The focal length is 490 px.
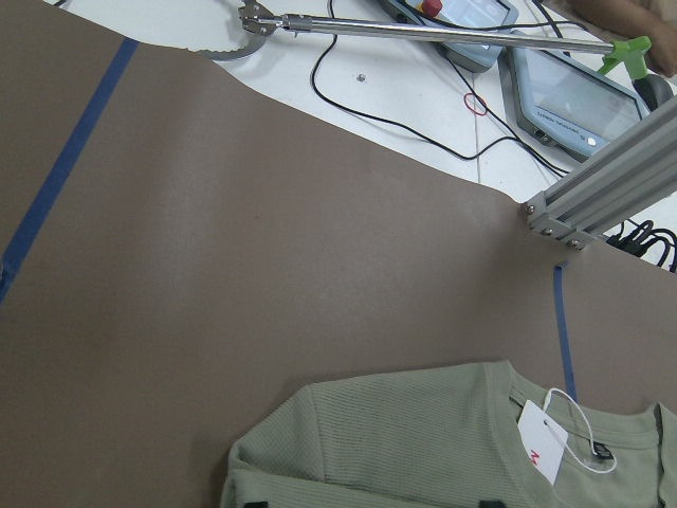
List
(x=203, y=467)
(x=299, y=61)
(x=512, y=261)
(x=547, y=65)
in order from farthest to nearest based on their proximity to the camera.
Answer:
(x=547, y=65) → (x=299, y=61) → (x=512, y=261) → (x=203, y=467)

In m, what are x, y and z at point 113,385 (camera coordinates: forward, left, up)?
(0.254, 0.116, -0.067)

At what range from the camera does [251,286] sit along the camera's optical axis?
0.314m

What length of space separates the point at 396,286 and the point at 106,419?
0.680 feet

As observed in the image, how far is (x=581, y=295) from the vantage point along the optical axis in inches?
17.83

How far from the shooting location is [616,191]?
403 mm

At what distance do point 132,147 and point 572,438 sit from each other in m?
0.377

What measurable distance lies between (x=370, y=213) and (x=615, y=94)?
0.733m

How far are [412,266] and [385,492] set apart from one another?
163 millimetres

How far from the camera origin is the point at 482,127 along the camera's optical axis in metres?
0.704

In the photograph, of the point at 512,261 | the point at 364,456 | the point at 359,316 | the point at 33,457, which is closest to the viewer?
the point at 33,457

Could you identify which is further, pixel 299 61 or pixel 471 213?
pixel 299 61

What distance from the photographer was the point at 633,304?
48.3 centimetres

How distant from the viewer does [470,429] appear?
0.334 meters

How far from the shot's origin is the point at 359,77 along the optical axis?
63.4 cm

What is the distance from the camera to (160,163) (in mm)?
326

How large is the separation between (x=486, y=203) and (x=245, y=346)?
0.269m

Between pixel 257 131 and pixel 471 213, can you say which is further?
pixel 471 213

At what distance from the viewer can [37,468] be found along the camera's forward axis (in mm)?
224

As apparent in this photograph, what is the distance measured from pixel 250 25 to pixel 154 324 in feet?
1.353

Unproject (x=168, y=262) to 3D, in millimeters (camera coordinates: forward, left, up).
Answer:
(297, 103, -4)

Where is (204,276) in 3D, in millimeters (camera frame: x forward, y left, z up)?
(303, 83, -12)

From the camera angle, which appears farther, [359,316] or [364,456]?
[359,316]
